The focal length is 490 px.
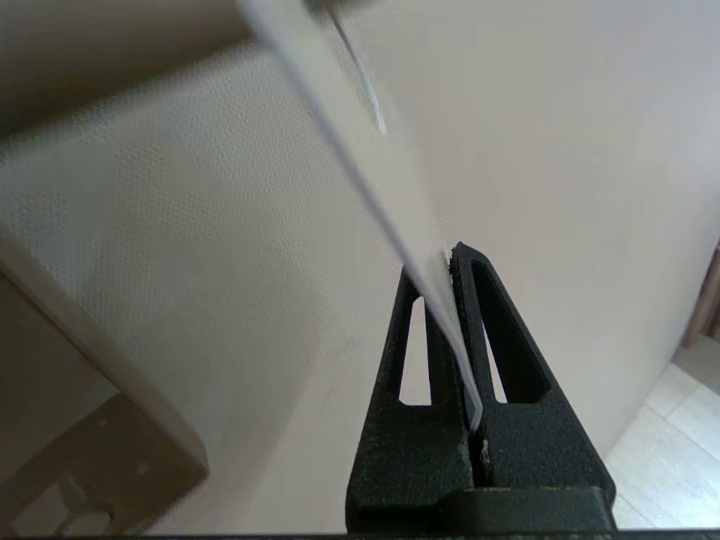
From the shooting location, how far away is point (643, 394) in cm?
95.7

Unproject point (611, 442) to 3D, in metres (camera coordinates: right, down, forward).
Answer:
(0.479, 0.329, 0.902)

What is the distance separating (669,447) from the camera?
0.919 m

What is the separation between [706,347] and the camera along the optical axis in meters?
1.022

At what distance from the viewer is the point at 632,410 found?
0.929 metres

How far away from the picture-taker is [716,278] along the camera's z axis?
90.7cm

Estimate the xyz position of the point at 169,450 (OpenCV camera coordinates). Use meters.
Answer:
(-0.064, 0.060, 0.169)

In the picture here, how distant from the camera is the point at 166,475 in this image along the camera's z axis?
0.173 metres

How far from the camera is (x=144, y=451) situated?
163 millimetres

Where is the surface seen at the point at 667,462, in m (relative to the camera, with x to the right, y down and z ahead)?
(0.594, 0.374, 0.904)

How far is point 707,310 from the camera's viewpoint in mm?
969

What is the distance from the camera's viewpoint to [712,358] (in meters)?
1.005
